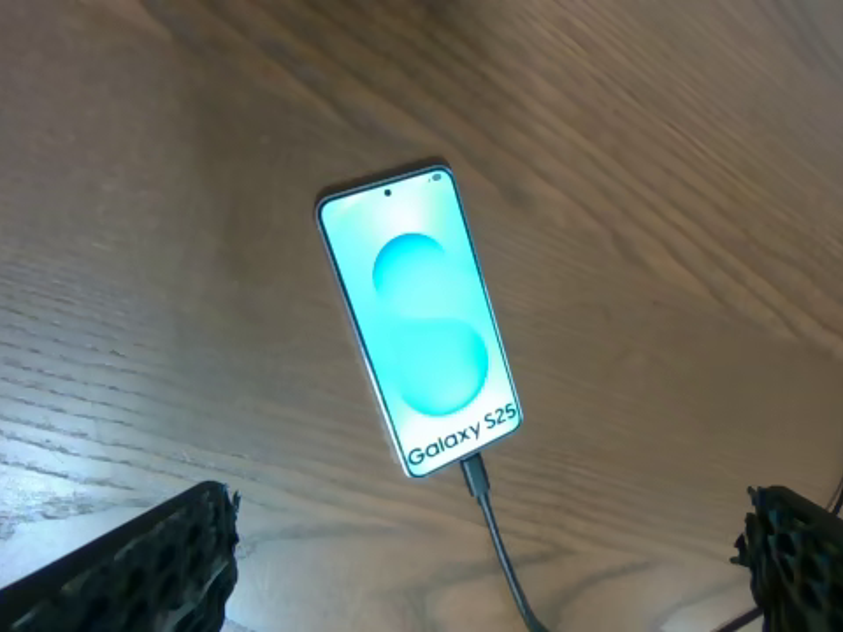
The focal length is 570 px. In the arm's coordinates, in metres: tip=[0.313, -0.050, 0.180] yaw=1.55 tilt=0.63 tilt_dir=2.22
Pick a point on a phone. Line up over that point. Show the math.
Phone: at (392, 220)
Spot straight below the gripper: (283, 359)
Offset right in the picture ≈ 0.048 m
Offset up in the picture ≈ 0.064 m
Picture right, in the arm's axes = (cos(yaw), sin(yaw)) = (cos(1.55), sin(1.55)) = (0.021, 1.000)
Picture up, in the arm's axes = (-sin(yaw), cos(yaw)) = (-1.000, 0.021)
Move = offset right · picture right + offset up · picture up = 0.048 · (0.021, 1.000) + 0.064 · (-1.000, 0.021) = (-0.063, 0.049) m
New position = tip + move = (0.313, -0.050) + (-0.063, 0.049) = (0.250, -0.001) m
Distance to move = √((-0.063)² + 0.049²) = 0.080 m
Lined up before moving (within 0.02 m)? 0.080 ≥ 0.02, so no
